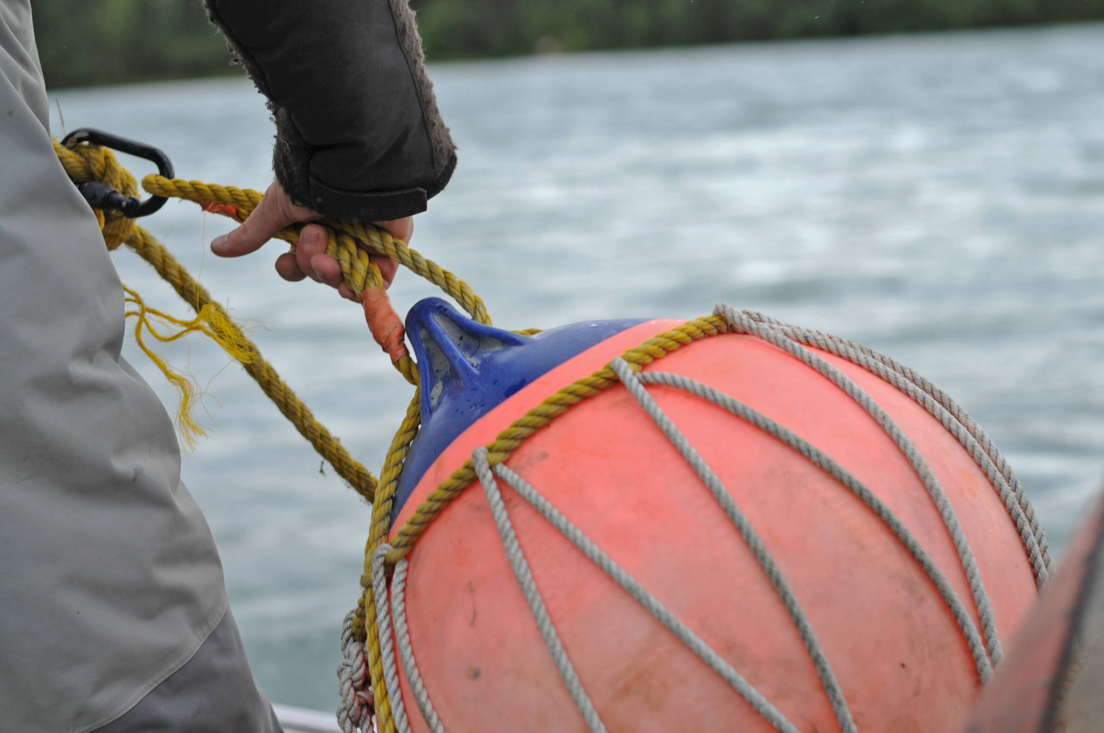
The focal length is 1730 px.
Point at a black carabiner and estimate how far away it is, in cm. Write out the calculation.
Location: (106, 191)
Edges: (77, 130), (154, 210)
Span in pixels = sqrt((154 - 77)^2 + (210 - 130)^2) = 111 px
Physical span ≈ 8.1 cm
Depth = focal length * physical span / span in pixels = 1730 * 8.1 / 111 = 126.2 cm
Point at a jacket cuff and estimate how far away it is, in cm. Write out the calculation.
Location: (343, 198)
Edges: (273, 163), (425, 207)
Span in pixels = sqrt((425 - 273)^2 + (207 - 163)^2) = 158 px
Physical span ≈ 10.3 cm
Depth = focal length * physical span / span in pixels = 1730 * 10.3 / 158 = 112.8 cm
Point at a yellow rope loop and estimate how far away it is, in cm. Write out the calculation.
Location: (337, 241)
Edges: (151, 174), (486, 307)
Span in pixels = sqrt((486 - 151)^2 + (307 - 174)^2) = 360 px
Physical span ≈ 24.5 cm
Depth = focal length * physical span / span in pixels = 1730 * 24.5 / 360 = 117.7 cm
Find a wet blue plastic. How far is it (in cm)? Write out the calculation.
Location: (477, 373)
Edges: (391, 510), (642, 318)
Span in pixels = sqrt((642 - 391)^2 + (510 - 318)^2) = 316 px
Physical span ≈ 19.9 cm
Depth = focal length * physical span / span in pixels = 1730 * 19.9 / 316 = 108.9 cm
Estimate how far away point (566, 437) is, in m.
1.002
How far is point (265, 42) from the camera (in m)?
1.048
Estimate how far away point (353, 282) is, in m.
1.167
